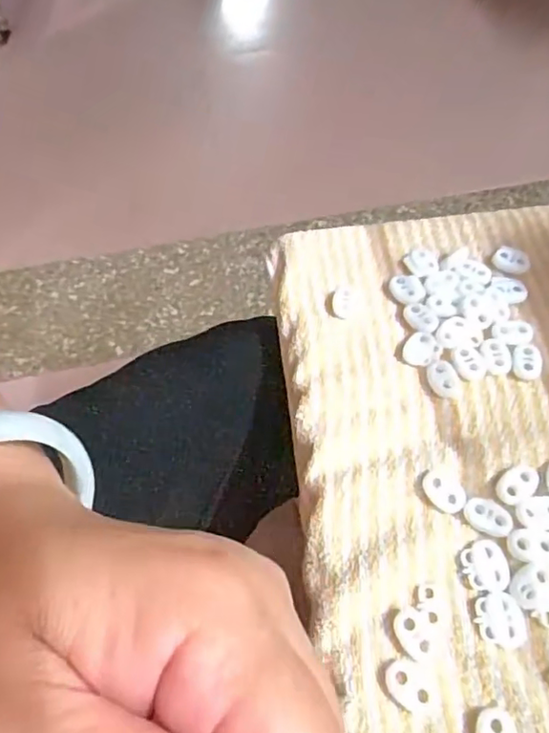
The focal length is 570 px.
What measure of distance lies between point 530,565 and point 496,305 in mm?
144

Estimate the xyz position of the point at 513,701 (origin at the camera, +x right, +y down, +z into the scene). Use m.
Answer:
(0.097, 0.136, 0.232)

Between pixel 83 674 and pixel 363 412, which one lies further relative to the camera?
pixel 363 412

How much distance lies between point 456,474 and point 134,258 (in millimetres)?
877

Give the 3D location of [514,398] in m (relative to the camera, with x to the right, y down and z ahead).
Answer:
(0.130, 0.017, 0.310)

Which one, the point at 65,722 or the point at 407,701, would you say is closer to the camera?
the point at 65,722

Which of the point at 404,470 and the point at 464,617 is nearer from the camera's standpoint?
the point at 464,617

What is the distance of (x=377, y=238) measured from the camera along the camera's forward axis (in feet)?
1.246

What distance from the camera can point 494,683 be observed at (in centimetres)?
23.6

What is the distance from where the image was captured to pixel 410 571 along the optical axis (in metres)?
0.261

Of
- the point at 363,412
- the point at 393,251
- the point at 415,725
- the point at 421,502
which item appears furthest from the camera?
the point at 393,251

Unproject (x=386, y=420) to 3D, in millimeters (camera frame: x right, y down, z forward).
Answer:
(60, 29, 305)

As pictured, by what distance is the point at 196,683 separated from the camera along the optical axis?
98mm

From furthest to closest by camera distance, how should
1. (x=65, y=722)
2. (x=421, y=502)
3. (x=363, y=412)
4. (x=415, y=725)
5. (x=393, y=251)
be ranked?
1. (x=393, y=251)
2. (x=363, y=412)
3. (x=421, y=502)
4. (x=415, y=725)
5. (x=65, y=722)

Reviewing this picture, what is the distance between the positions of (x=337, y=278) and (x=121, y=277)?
29.72 inches

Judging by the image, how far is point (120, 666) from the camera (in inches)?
3.95

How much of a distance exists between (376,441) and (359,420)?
14 mm

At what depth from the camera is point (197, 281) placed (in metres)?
1.024

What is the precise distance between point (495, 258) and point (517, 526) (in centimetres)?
17.3

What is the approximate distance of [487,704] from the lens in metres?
0.233

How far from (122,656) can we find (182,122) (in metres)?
1.581

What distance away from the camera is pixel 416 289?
13.59 inches

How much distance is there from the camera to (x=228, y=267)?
1024mm
